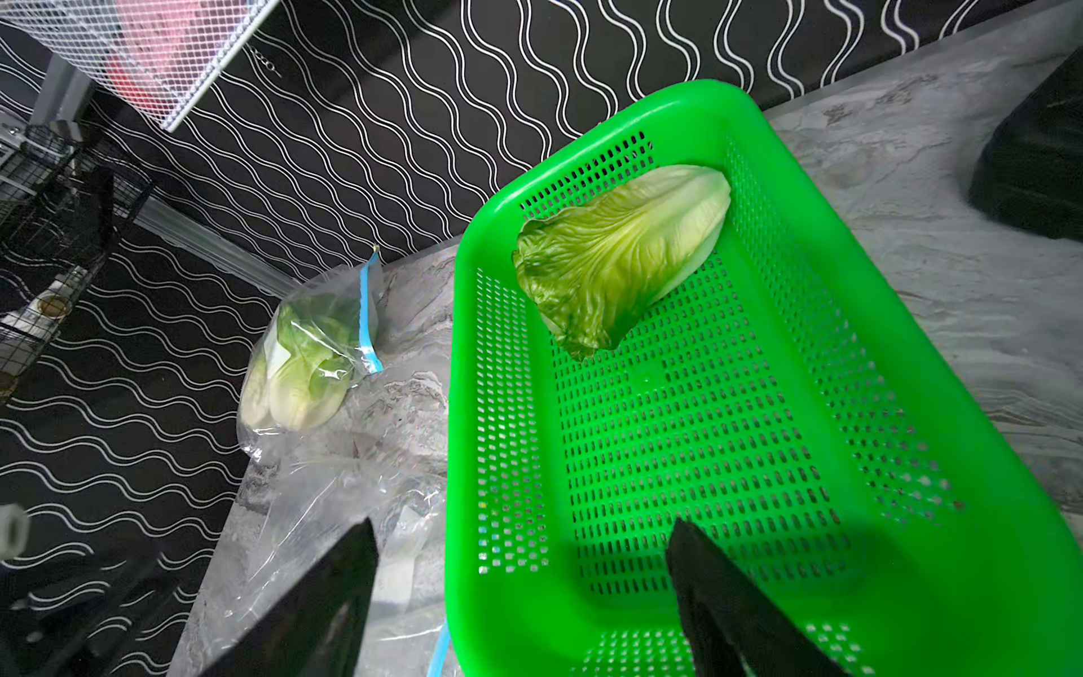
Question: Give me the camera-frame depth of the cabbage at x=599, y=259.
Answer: about 26.6 cm

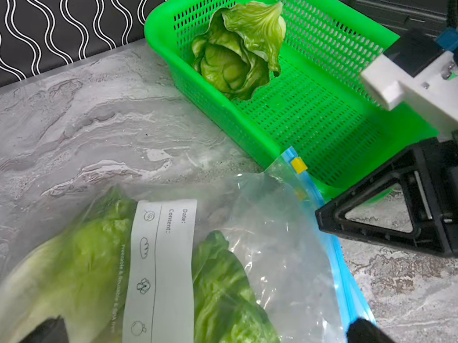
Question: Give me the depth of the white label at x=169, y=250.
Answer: about 23.5 cm

